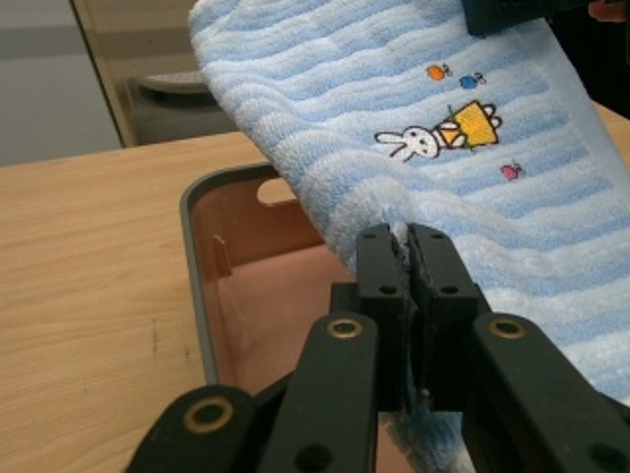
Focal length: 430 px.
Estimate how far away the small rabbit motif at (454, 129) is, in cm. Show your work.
Actual span ≈ 4.6 cm
Edges: (399, 143), (498, 118)
Span in the image = √((498 − 399)² + (143 − 118)²) = 102 px
Depth = focal length × actual span ÷ span in the image = 430 × 4.6 ÷ 102 = 19.4 cm
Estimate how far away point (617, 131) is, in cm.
57.7
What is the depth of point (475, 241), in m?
0.15
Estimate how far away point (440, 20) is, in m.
0.20
